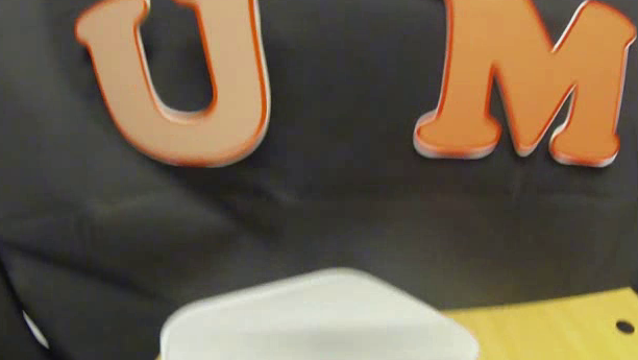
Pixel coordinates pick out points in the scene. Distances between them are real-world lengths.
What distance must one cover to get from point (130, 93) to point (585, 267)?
0.92 meters

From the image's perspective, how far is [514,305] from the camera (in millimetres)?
584

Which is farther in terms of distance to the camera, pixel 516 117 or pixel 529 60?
pixel 516 117

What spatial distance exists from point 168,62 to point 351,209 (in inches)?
14.06

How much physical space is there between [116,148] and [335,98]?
0.36m

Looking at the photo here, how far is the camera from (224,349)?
0.743 feet

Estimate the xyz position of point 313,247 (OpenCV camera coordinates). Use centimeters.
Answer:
(-1.0, 12.3, 52.5)

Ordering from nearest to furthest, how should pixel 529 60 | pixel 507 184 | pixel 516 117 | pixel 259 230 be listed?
pixel 529 60 → pixel 516 117 → pixel 507 184 → pixel 259 230

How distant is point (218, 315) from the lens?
0.27 meters

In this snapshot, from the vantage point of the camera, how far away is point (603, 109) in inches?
14.35

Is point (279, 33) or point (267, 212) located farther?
point (267, 212)

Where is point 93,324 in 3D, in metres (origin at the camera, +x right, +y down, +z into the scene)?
(-0.518, 0.335, 0.557)

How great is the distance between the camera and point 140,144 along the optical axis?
0.47m

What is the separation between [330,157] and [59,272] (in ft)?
1.96

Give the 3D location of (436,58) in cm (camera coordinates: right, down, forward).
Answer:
(14.1, -17.7, 37.6)

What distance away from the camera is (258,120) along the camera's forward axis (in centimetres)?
41.2

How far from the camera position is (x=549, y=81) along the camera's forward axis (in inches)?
14.35

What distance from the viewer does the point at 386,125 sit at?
42.2 centimetres

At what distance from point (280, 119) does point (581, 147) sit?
0.45 metres

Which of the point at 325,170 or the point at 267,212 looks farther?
the point at 267,212

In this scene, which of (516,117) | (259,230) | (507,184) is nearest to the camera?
(516,117)

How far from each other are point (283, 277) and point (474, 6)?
56.1 cm

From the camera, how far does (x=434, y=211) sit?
1.577 ft
